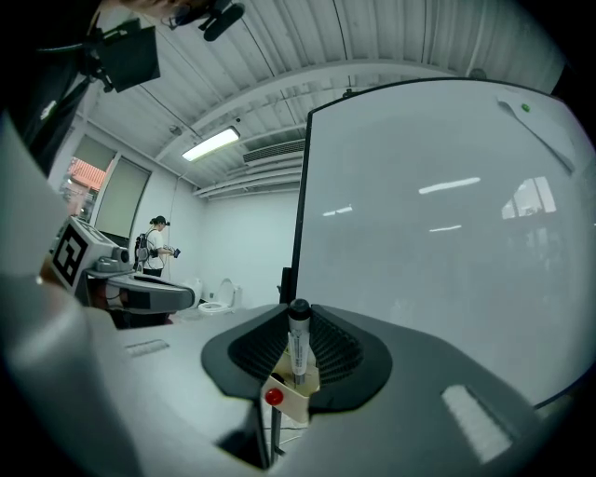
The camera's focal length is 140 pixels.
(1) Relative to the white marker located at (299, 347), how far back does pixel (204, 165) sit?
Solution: 232 centimetres
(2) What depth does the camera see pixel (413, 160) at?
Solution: 22 centimetres
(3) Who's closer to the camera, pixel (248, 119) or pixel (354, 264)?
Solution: pixel (354, 264)
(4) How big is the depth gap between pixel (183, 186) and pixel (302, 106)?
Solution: 153 centimetres
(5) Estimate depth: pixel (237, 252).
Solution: 274 centimetres
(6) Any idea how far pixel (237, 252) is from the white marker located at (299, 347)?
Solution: 293 centimetres
